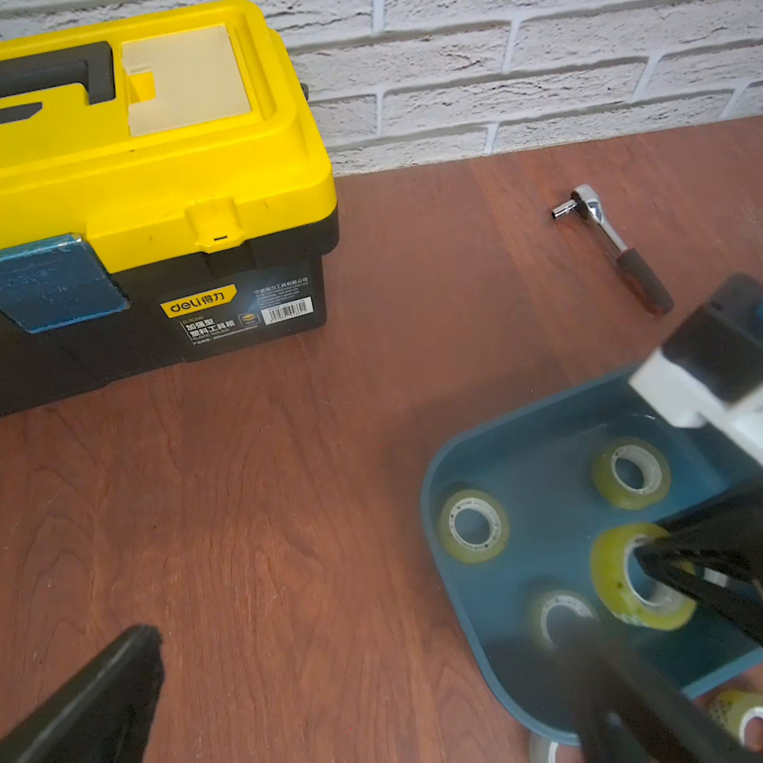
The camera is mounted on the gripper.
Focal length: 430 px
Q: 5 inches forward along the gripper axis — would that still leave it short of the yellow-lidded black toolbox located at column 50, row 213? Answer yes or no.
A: Yes.
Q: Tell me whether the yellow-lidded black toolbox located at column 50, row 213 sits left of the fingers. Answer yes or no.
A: Yes.
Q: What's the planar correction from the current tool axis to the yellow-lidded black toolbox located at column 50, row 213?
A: 6.7 inches to the left / 2.5 inches up.
